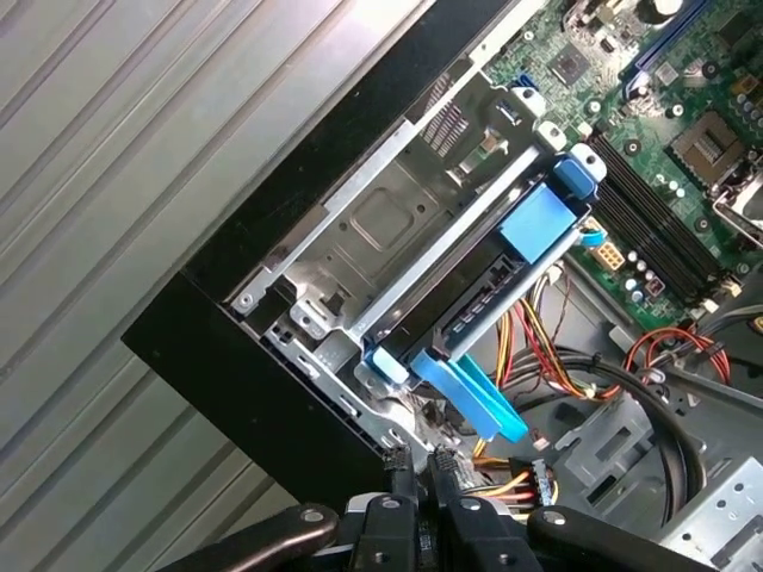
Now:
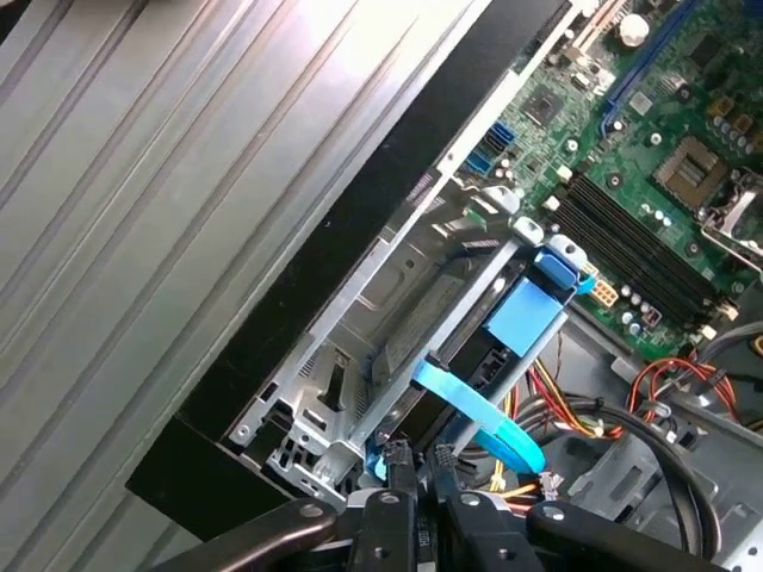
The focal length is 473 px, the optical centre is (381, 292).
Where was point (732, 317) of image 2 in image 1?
[735, 293]
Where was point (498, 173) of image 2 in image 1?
hidden
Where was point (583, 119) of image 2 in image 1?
[608, 82]
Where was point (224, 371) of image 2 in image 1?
[235, 231]
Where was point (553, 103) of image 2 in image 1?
[580, 63]
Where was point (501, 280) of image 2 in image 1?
[517, 190]
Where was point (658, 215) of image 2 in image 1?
[672, 185]
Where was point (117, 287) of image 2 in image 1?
[126, 199]
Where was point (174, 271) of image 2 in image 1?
[186, 189]
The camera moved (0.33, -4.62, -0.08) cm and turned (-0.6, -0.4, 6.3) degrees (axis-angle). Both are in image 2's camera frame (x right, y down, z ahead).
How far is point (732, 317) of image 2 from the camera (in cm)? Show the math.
Same point in image 1: (735, 293)
Lens distortion: small
Without the rotation = (735, 293) rotated by (0.6, 0.4, -6.3) degrees = (738, 249)
Shift in y = 249 - 317 = -68 px
Pixels from centre = 249 - 292 = -43 px
Depth = (focal length · move down - pixels from centre · move ahead) / shift = (473 · (-4.62) - (-43) · (-0.08)) / (-68) = (-2185.26 - 3.44) / (-68) = -2188.7 / (-68) = 32.2 cm
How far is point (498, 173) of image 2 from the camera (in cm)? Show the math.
Same point in image 1: hidden, so can't triangulate
Estimated depth ≈ 31.0 cm
